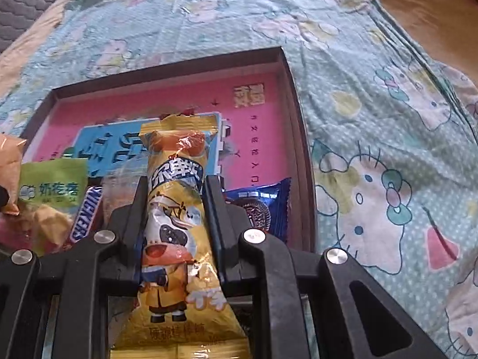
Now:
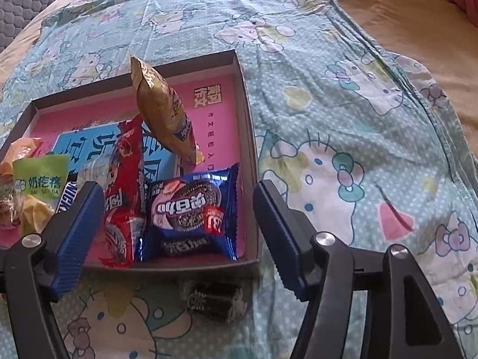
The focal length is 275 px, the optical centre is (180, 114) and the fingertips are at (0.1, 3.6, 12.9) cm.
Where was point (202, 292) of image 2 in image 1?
[245, 325]
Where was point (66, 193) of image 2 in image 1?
[87, 200]
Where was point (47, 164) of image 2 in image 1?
[62, 169]
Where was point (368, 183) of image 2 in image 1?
[415, 204]
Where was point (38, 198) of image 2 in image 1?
[54, 207]
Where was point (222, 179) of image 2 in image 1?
[271, 197]
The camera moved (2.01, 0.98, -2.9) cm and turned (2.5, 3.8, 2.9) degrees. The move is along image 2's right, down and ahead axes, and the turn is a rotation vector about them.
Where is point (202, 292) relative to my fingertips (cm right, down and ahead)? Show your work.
Same point in image 1: (245, 325)
Lens distortion: too large to triangulate
Estimated depth ≈ 14.0 cm
Right of the camera ≈ 1.4 cm
Down from the camera ≈ 10.8 cm
Offset = (right, down, depth) − fingertips = (1.4, 10.8, 14.0) − (0.1, 3.6, 12.9) = (1.3, 7.2, 1.1) cm
Would the fingertips close on that exact spot? no
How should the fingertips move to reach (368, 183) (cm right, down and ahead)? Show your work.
Same point in image 1: (415, 204)
Lens distortion: too large to triangulate
Estimated depth ≈ 17.7 cm
Right of the camera ≈ 15.0 cm
Down from the camera ≈ 5.5 cm
Offset = (right, down, depth) − fingertips = (15.0, 5.5, 17.7) − (0.1, 3.6, 12.9) = (14.9, 1.9, 4.8) cm
Would the fingertips close on that exact spot? no
